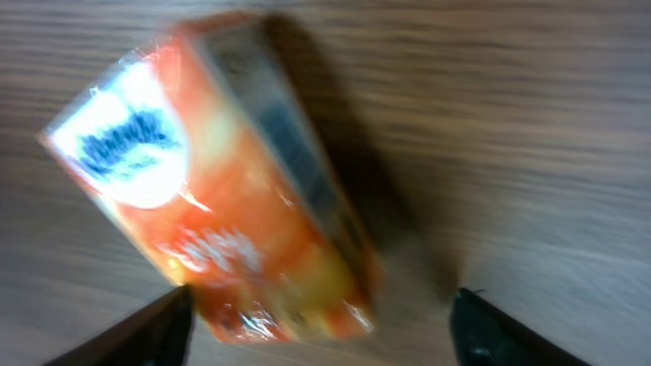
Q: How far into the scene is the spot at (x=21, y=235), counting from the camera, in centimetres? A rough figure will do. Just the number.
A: 14
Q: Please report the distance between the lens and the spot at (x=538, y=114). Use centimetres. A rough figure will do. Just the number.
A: 7
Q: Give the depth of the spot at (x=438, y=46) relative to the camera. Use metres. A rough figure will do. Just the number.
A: 0.07
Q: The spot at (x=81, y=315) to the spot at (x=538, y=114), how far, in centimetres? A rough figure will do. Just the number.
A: 21
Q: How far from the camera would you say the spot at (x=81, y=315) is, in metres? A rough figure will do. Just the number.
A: 0.16
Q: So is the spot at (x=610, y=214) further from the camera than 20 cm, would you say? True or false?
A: False
